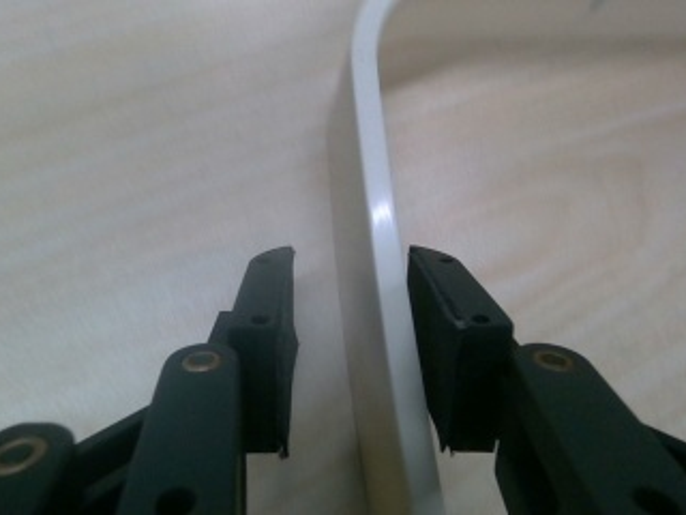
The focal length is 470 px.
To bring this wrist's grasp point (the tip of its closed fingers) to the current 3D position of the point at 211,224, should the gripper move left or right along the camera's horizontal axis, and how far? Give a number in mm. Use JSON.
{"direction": "left", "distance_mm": 36}

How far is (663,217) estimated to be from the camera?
14.4 centimetres

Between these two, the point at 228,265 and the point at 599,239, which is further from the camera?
the point at 599,239

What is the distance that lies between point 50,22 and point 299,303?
11.1 centimetres

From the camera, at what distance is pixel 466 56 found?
0.492ft

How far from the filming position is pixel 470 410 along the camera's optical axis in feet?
0.251

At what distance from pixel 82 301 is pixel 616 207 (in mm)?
150

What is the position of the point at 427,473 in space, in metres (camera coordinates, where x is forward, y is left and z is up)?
(0.075, -0.013, -0.034)

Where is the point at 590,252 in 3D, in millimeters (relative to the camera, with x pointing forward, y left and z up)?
(137, -70, 2)

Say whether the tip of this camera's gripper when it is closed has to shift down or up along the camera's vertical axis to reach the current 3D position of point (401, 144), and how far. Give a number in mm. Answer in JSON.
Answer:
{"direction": "up", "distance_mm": 39}

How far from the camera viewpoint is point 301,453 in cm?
10.8

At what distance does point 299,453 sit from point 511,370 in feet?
0.191

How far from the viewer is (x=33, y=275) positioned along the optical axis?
10.8 cm

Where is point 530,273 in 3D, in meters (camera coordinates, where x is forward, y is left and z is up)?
(0.131, -0.051, -0.004)

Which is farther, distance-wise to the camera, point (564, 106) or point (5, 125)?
point (564, 106)

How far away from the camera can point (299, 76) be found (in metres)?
0.138

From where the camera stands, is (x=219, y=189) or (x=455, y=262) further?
(x=219, y=189)

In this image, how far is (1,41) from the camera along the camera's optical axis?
0.408 ft

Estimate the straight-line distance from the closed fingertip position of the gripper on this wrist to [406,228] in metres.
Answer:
0.027

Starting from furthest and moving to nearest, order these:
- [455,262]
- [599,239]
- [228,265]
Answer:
1. [599,239]
2. [228,265]
3. [455,262]

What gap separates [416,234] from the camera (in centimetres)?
12.9

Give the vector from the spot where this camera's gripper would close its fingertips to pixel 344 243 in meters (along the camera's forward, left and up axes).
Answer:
(-0.007, 0.001, 0.010)

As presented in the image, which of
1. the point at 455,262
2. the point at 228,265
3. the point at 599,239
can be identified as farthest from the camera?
the point at 599,239

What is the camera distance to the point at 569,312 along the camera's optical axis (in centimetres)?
13.0

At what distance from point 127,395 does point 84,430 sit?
0.038 ft
